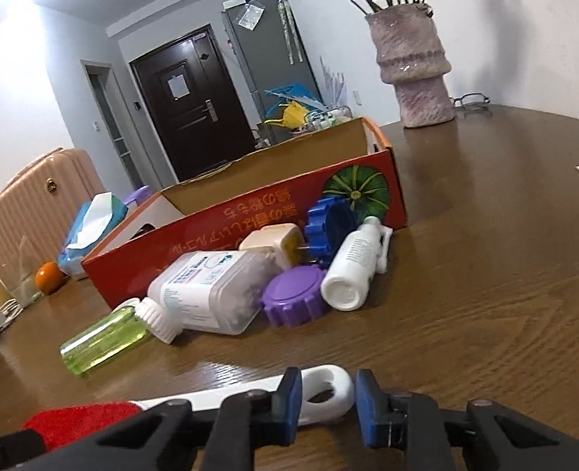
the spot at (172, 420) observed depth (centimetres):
7.6
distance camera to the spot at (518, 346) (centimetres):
15.0
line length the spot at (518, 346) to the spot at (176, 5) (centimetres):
528.0
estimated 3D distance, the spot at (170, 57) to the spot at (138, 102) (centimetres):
71.9
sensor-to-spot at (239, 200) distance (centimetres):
30.6
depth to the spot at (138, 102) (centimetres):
441.8
